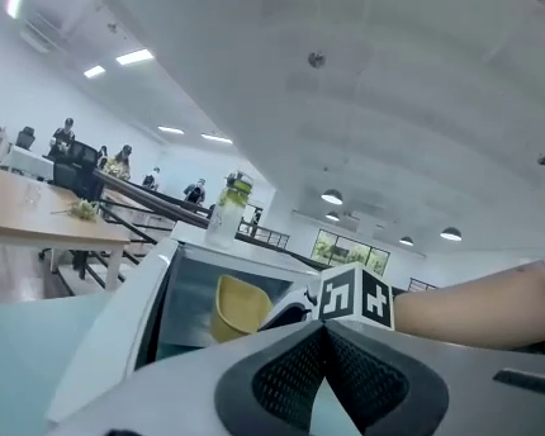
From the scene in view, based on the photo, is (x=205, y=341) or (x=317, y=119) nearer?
(x=205, y=341)

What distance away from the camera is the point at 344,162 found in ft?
14.173

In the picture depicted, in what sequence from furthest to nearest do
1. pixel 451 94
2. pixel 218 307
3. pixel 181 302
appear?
pixel 451 94, pixel 181 302, pixel 218 307

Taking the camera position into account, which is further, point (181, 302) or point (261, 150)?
point (261, 150)

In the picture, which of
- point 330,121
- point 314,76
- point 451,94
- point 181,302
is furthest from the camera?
point 330,121

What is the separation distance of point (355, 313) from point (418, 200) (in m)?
5.475

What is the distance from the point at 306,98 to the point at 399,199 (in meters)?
3.653

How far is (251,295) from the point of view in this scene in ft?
1.323

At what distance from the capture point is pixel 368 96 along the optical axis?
8.068 feet

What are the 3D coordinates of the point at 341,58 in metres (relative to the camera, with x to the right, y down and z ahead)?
(0.816, -2.226, 2.091)

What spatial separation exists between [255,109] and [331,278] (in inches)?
128.41

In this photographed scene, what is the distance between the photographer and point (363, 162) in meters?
3.985

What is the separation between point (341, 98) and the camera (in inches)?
107.70

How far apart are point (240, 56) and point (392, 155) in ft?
10.571

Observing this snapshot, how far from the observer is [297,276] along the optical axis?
515 millimetres

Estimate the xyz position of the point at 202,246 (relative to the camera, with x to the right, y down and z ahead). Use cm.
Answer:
(-15.7, 6.2, 42.8)

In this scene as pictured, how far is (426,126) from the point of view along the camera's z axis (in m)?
2.300

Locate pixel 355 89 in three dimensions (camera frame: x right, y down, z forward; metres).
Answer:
(1.172, -2.029, 2.451)

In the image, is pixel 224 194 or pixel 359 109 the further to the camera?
pixel 359 109

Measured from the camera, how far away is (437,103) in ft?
6.045

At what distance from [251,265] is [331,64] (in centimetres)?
303.7

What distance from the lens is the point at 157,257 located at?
0.286 m

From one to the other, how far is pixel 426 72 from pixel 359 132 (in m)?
1.684
